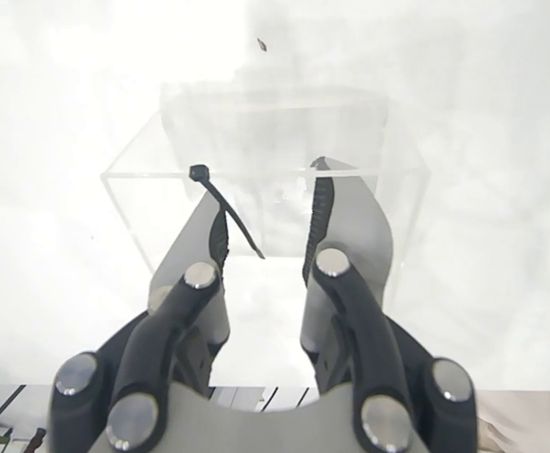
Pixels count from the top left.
Q: Tell me the distance from the viewpoint to the point at column 450, row 381. (in cm)
A: 6.8 cm.
Q: How far does the camera sit from the point at column 265, row 33? (in cm)
A: 10.1 cm.
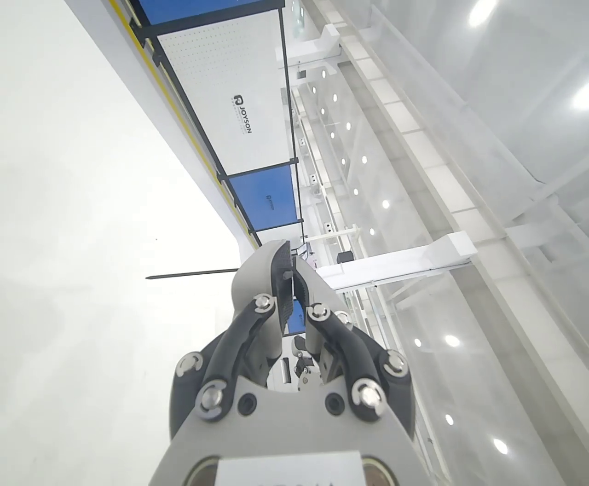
Q: Tell me the distance from the viewpoint to the point at column 228, row 77. (in cm)
A: 159.8 cm.
Q: How far does the camera sit from the point at column 437, row 134? (in cm)
A: 337.5 cm.
